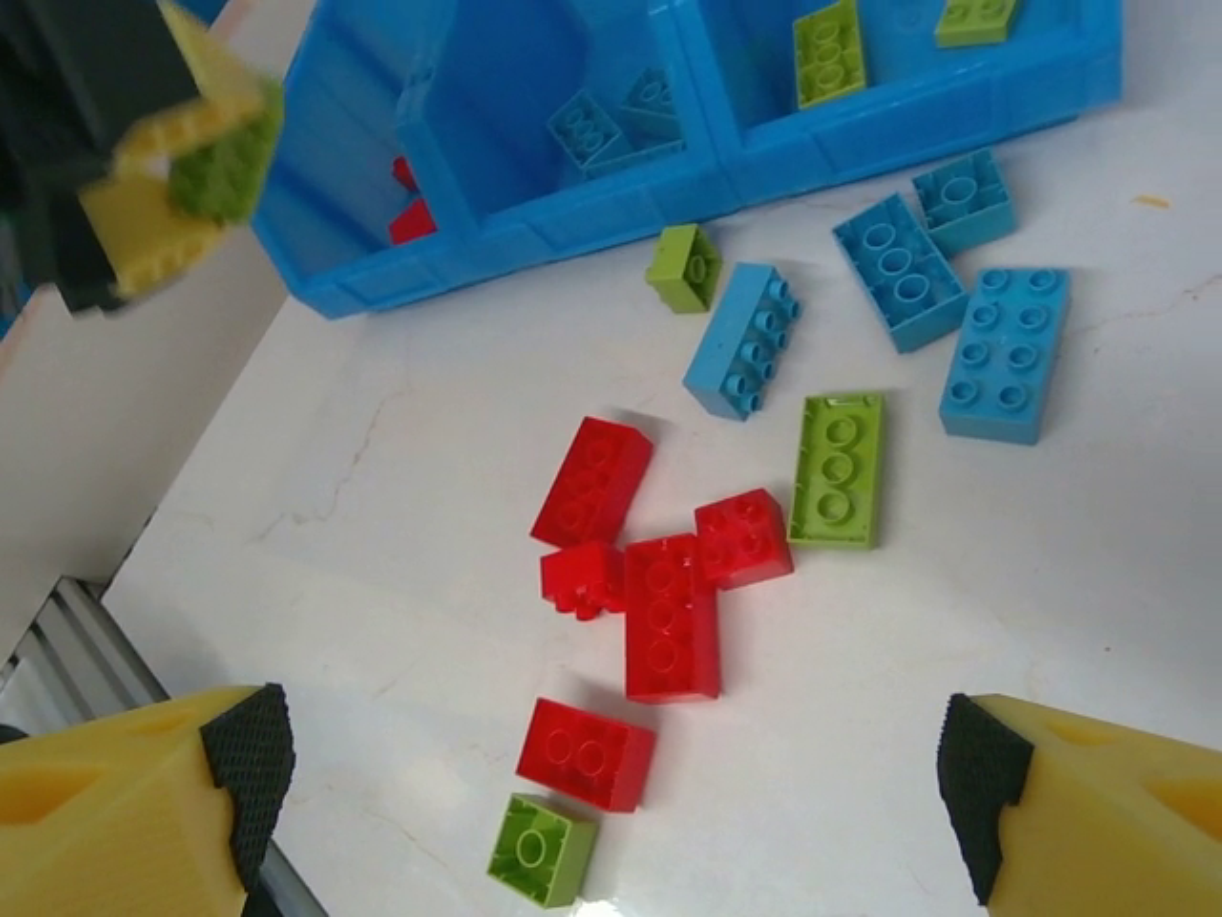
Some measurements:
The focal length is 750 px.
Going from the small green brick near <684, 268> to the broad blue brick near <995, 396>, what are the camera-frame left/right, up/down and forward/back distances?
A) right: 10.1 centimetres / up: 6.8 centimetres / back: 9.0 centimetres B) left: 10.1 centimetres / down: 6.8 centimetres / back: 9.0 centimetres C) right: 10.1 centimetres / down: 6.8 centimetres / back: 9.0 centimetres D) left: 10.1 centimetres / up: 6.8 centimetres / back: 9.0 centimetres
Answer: C)
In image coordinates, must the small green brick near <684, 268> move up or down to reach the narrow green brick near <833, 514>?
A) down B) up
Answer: A)
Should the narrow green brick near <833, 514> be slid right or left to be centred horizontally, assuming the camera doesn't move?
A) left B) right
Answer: A)
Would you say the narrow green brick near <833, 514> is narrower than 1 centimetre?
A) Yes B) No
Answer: B)
